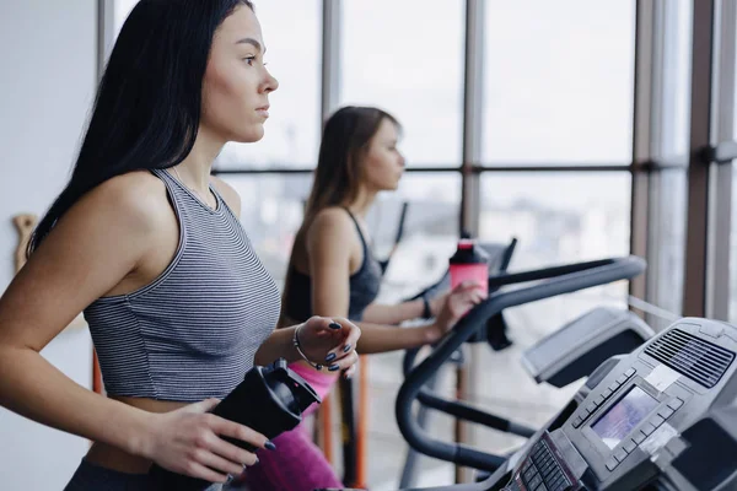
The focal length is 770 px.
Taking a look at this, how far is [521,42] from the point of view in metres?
3.41

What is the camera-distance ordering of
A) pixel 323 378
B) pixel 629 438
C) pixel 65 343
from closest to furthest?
pixel 629 438
pixel 323 378
pixel 65 343

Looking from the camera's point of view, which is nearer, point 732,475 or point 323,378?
point 732,475

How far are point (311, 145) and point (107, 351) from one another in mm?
2846

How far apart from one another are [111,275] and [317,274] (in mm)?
983

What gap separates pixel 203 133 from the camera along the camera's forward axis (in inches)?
47.8

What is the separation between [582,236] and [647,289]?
1.45 feet

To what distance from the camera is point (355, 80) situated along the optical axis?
3.73m

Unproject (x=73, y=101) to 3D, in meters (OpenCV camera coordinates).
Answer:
(-1.11, -0.54, 2.91)

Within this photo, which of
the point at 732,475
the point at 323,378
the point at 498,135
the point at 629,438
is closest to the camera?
the point at 732,475

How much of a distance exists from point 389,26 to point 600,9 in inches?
37.8

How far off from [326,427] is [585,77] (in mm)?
1973

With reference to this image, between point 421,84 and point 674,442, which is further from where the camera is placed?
point 421,84

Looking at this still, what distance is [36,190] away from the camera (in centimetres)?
275

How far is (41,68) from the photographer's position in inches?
109

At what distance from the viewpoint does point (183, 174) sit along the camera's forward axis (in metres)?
1.21

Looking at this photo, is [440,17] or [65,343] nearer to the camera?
[65,343]

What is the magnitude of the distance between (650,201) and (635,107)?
1.27ft

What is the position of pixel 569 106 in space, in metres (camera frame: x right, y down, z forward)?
(0.87, -0.60, 3.35)

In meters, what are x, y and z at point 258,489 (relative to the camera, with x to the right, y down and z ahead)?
(-0.26, 0.58, 1.85)

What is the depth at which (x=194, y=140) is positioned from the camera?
118 cm

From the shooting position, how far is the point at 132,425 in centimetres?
96

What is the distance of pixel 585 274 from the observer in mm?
1684
